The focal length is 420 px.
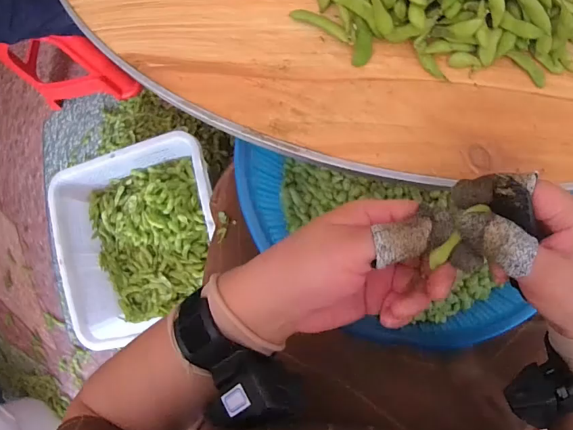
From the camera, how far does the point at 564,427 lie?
10.00 inches

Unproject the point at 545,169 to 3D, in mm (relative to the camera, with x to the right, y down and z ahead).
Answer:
(191, -30, 265)

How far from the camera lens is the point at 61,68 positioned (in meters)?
1.165

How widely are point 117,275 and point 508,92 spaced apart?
862 millimetres

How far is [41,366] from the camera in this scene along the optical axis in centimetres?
113.0

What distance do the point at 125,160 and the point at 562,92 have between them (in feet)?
2.509

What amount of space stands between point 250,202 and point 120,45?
0.671 feet

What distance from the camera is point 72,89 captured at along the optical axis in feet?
3.455

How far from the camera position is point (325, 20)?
286mm

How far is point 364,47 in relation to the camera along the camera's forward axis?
28.4 centimetres

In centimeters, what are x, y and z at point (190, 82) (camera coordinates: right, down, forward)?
(-7.6, -9.9, 30.5)

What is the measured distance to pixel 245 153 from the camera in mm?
436

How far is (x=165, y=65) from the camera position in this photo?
0.308m

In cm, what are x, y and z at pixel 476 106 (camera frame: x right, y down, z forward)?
(13.8, -7.8, 27.5)

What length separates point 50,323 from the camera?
112.5 cm
